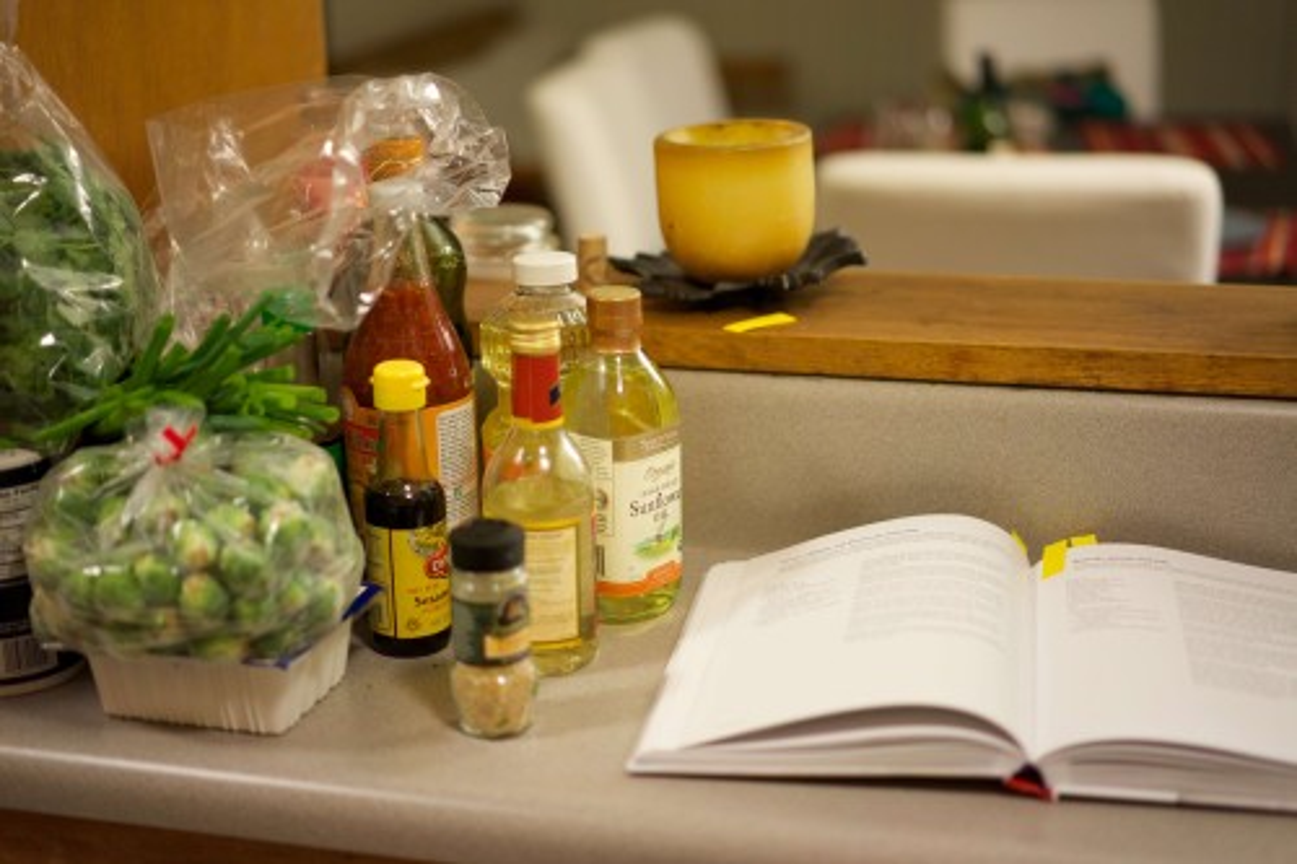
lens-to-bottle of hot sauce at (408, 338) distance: 5 ft
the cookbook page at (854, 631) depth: 5 ft
